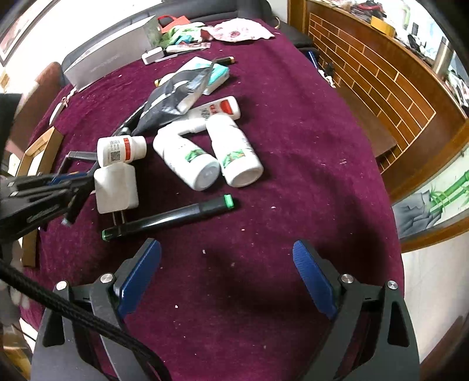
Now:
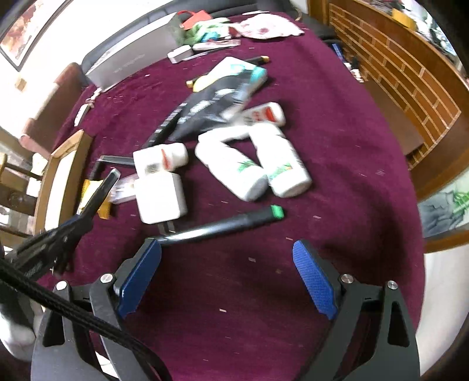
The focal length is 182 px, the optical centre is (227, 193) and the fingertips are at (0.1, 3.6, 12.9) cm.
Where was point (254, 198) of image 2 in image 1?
[204, 187]
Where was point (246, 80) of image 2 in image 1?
[203, 72]
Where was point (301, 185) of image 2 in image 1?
[251, 172]
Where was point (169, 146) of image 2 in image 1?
[126, 138]
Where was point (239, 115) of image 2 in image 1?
[196, 108]
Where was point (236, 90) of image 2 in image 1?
[190, 81]
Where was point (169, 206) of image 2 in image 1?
[122, 196]
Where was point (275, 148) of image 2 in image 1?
[228, 138]
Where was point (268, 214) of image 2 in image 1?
[220, 204]
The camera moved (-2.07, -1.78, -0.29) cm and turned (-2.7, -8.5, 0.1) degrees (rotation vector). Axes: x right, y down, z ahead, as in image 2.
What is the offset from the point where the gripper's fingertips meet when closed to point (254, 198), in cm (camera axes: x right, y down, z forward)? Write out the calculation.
Match in image 1: (204, 187)
Lens distortion: small
Without the rotation = (204, 187) rotated by (2.7, 8.5, -0.1) degrees = (231, 178)
Shift in x = 231 - 254 = -23 px
Pixels from centre = 231 - 227 = 4 px
Depth = (focal length * move right - pixels from centre * move ahead) / shift = (182 * (-2.07) - 4 * (-0.29)) / (-23) = (-376.74 - (-1.16)) / (-23) = -375.58 / (-23) = 16.3 cm
Right of the camera = (x - centre x) * depth / focal length = (254 - 227) * 16.3 / 182 = 2.4 cm
Down from the camera = (y - centre y) * depth / focal length = (198 - 193) * 16.3 / 182 = 0.4 cm
Offset = (right, down, depth) - fingertips = (2.4, 0.4, 16.3) - (0.1, 3.6, 12.9) = (2.3, -3.2, 3.4) cm
Between the fingers? no
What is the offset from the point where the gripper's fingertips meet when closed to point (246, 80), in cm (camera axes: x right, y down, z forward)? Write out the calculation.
Match in image 1: (203, 72)
Lens distortion: too large to triangulate
Depth: about 15.0 cm
Right of the camera: about 1.9 cm
Down from the camera: about -10.9 cm
Offset = (right, down, depth) - fingertips = (1.9, -10.9, 15.0) - (0.1, 3.6, 12.9) = (1.8, -14.5, 2.1) cm
Between the fingers? no
